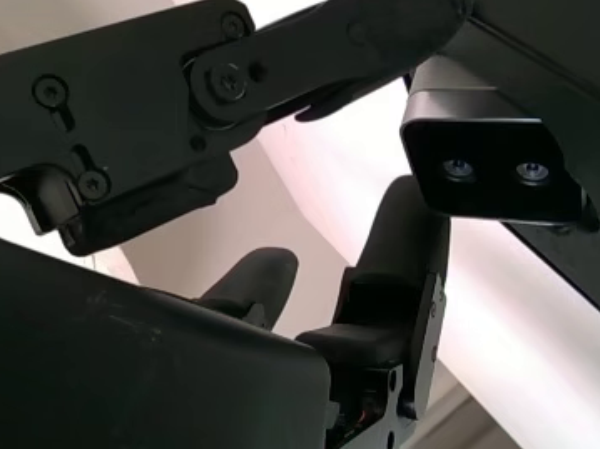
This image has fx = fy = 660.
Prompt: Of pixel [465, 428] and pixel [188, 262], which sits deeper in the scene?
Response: pixel [465, 428]

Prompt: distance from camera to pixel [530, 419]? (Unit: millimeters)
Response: 588mm

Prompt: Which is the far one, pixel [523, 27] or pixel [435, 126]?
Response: pixel [435, 126]

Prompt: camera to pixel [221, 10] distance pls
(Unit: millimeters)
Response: 93mm

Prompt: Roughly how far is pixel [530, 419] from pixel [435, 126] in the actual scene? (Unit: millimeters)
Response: 517mm

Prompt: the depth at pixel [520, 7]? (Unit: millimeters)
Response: 123mm

